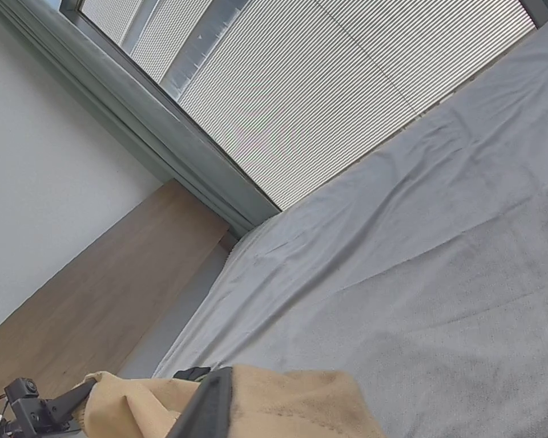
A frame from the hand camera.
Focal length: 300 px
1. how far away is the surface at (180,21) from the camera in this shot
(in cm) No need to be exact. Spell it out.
one hundred fourteen centimetres
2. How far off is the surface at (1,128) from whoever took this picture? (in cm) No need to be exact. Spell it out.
ninety-six centimetres
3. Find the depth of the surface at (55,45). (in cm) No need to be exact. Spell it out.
one hundred thirteen centimetres
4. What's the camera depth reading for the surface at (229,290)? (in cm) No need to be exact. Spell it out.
one hundred one centimetres
